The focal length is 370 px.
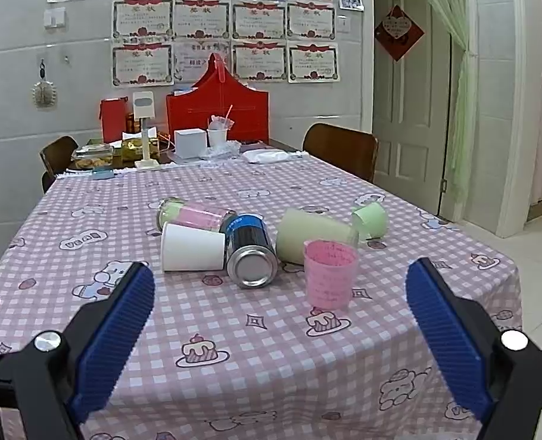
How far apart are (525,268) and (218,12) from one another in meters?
2.15

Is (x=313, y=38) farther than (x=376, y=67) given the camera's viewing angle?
No

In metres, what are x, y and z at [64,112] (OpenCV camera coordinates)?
(-0.903, -0.434, 1.361)

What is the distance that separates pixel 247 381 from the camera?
1.094ft

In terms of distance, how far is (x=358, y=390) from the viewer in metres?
0.38

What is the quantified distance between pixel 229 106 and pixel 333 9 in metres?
0.80

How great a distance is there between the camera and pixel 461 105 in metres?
2.17

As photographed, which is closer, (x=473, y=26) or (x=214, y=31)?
(x=214, y=31)

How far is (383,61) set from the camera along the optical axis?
2496mm

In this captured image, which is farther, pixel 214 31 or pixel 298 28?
pixel 298 28

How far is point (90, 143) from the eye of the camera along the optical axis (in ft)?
4.46

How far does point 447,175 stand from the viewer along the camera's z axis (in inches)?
96.01

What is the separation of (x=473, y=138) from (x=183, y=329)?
2.47 metres

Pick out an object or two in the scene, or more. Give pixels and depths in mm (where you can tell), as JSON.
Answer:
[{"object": "pink-green tumbler", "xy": [193, 215], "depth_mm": 573}, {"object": "pink cup", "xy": [330, 273], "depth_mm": 412}, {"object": "pink checked tablecloth", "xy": [252, 352], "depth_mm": 368}, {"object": "pale green tumbler", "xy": [315, 236]}, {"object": "metal can", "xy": [249, 251], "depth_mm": 458}, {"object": "white cup", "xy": [192, 246], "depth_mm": 495}]

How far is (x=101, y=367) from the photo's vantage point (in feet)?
0.28

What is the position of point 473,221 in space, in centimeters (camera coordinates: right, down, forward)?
(147.7, 5.5, 240.3)

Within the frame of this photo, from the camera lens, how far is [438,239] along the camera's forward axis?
0.60m

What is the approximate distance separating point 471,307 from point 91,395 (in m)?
0.10
